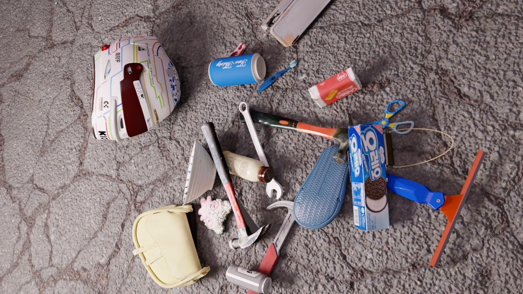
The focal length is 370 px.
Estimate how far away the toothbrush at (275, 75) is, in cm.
101.2
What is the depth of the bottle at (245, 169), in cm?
95.9
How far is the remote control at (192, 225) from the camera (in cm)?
104.0
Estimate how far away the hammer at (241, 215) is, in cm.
93.5
